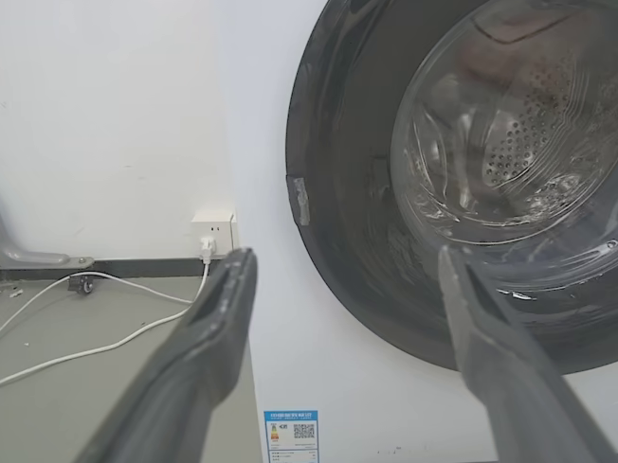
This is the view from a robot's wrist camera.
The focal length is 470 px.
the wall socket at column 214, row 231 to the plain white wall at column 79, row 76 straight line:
442 millimeters.
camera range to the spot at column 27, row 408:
863 millimeters.
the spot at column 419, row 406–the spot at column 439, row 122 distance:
366 millimeters.
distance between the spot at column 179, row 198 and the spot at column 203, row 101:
249 millimeters.
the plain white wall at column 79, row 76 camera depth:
1021 millimeters.
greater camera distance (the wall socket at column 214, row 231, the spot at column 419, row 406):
The wall socket at column 214, row 231.
